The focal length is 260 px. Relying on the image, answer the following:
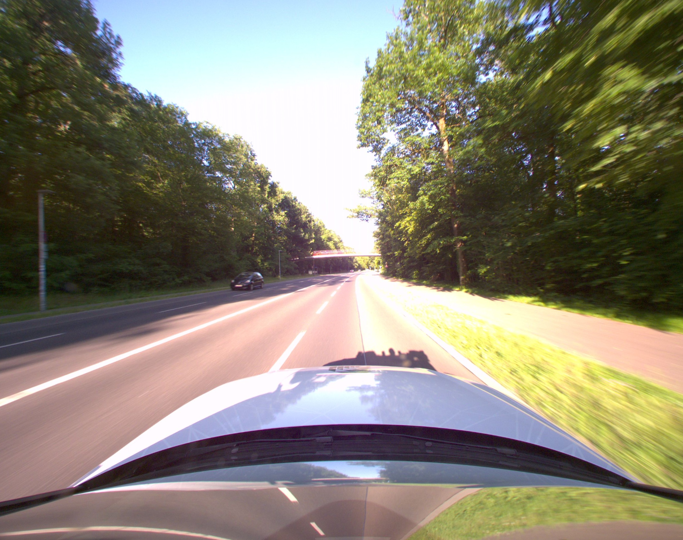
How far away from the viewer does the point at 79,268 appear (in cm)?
1604

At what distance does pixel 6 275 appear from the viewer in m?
11.7

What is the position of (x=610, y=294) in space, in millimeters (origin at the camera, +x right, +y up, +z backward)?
(8820, -868, -8541)

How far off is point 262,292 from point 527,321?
48.4ft

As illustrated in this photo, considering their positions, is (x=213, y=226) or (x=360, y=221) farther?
(x=360, y=221)

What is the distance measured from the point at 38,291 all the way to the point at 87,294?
1899 mm

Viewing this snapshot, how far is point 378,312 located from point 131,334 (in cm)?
692

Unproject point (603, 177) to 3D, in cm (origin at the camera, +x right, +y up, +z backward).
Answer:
(602, 209, -597)

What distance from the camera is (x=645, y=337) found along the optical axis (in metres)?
5.11

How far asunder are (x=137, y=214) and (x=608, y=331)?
33236mm

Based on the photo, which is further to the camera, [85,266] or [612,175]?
[85,266]

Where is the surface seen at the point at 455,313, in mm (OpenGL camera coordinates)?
(3374, -1378, -7877)

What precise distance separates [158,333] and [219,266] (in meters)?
31.9

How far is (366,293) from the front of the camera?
16.4 meters

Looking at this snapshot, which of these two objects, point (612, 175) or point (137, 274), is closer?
point (612, 175)

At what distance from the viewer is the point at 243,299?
13.0 m

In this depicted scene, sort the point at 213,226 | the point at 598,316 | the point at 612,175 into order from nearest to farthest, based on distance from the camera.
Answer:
the point at 612,175
the point at 598,316
the point at 213,226

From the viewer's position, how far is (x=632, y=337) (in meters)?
5.12

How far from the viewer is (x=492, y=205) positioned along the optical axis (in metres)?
23.2

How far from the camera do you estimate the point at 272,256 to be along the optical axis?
1994 inches

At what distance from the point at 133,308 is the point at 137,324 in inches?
158

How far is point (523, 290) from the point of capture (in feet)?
40.1

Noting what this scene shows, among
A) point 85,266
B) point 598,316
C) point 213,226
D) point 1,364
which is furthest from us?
point 213,226
